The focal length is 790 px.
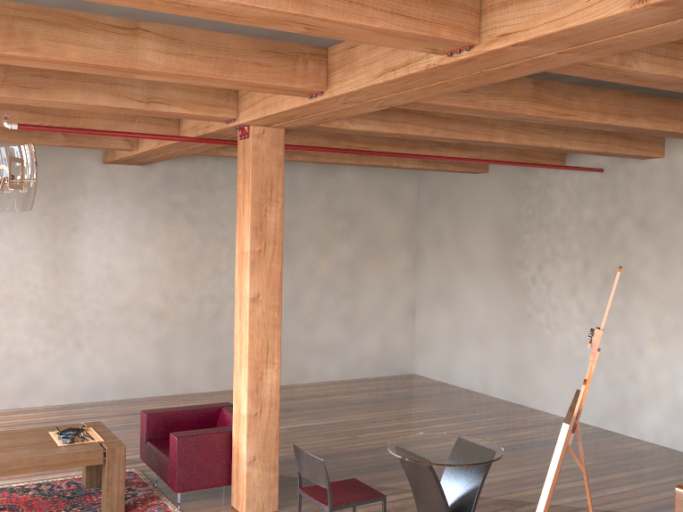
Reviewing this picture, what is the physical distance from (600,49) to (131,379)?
845 cm

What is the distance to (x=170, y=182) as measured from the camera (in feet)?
34.9

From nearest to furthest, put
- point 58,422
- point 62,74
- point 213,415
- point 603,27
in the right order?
point 603,27
point 62,74
point 213,415
point 58,422

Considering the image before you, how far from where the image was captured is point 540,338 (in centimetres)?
1022

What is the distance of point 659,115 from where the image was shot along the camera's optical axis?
6320 mm

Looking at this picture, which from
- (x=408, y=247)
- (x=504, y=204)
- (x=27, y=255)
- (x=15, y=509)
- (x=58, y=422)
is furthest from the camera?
(x=408, y=247)

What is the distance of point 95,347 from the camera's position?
1025 cm

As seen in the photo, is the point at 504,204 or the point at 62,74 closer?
the point at 62,74

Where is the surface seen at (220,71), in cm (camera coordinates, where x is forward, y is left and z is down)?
(450, 69, -105)

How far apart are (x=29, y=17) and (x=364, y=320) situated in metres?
8.75

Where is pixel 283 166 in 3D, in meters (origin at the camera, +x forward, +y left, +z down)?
(6.33, 0.47, -0.72)

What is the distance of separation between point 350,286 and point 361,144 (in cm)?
407

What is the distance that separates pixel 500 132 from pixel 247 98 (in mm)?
2640

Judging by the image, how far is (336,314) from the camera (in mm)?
11975

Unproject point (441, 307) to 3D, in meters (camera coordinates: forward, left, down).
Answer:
(12.08, -1.53, 0.78)

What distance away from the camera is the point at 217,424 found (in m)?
7.41

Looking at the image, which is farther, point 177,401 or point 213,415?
point 177,401

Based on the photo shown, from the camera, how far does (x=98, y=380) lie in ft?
33.7

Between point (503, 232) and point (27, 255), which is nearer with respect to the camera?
point (27, 255)

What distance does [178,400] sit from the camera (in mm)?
10474

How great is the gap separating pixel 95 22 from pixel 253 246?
2.45 metres

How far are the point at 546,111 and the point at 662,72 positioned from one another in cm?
158

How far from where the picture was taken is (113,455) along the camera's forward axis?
20.3 ft
